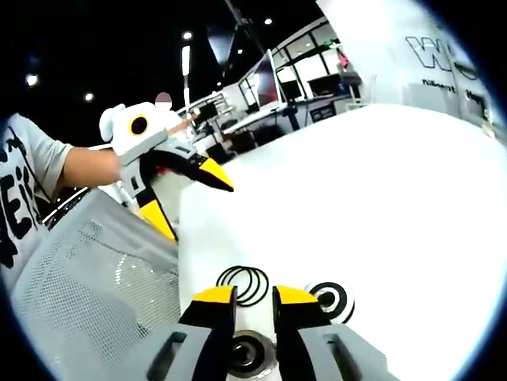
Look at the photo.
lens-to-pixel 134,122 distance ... 14 centimeters
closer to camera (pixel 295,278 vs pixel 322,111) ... pixel 295,278
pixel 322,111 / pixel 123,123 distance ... 184 centimeters
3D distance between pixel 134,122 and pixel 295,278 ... 24 centimeters
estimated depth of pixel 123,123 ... 13 centimeters
